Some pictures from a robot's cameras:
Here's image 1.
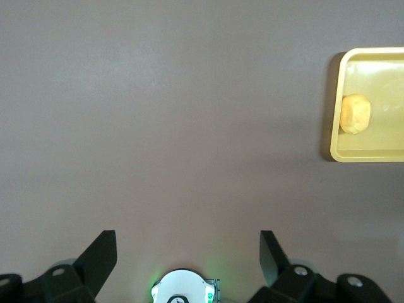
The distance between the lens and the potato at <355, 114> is 22.1 inches.
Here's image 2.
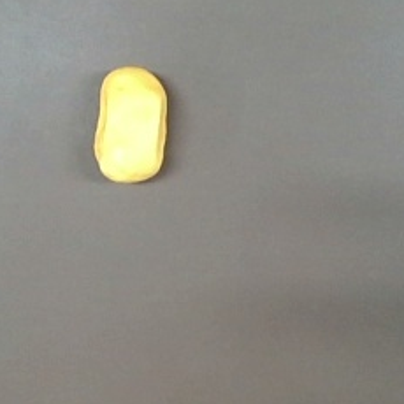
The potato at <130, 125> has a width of 2.3 inches.
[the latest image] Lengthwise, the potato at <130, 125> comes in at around 3.6 inches.
